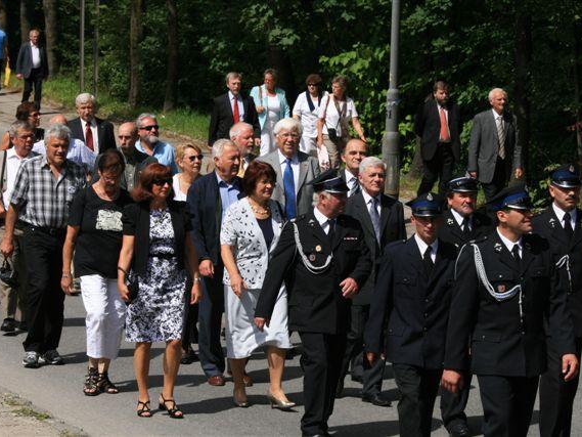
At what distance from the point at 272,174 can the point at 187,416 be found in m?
2.01

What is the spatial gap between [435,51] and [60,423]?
19063 millimetres

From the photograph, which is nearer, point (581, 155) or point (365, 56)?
point (581, 155)

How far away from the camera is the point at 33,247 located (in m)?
12.4

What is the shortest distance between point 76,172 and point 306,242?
11.0 feet

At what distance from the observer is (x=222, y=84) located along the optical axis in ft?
129

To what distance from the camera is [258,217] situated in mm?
11209

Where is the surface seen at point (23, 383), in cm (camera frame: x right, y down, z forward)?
(-226, 139, 1169)

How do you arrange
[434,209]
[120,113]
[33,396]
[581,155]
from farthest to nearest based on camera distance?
[120,113] → [581,155] → [33,396] → [434,209]

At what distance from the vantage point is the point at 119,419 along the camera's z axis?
10.5 m

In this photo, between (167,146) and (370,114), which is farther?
(370,114)

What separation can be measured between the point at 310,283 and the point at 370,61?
1814cm

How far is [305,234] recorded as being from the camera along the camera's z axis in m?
10.1

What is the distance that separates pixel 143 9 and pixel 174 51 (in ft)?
12.3

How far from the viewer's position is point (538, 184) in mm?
25332

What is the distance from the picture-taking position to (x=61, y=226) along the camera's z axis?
40.9ft

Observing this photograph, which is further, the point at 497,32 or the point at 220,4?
the point at 220,4

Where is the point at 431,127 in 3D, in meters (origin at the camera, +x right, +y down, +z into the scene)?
(1.92, -1.25, 19.11)

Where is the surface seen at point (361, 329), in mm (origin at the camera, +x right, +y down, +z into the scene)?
(596, 933, 11755)

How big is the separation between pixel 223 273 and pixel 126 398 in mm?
1427

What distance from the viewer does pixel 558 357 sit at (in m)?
8.86

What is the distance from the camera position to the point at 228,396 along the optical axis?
11465 mm

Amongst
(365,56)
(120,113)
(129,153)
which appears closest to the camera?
(129,153)
